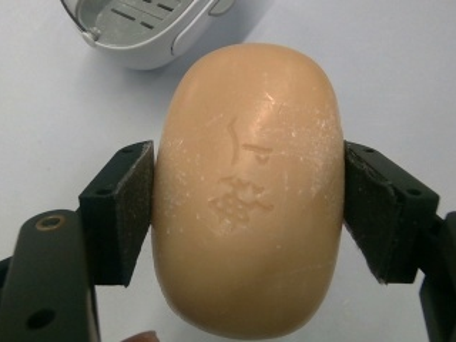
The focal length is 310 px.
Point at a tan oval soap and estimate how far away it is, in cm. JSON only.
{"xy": [247, 217], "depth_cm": 7.6}
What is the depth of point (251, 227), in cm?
7.6
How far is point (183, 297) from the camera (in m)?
0.082
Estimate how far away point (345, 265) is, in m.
0.189
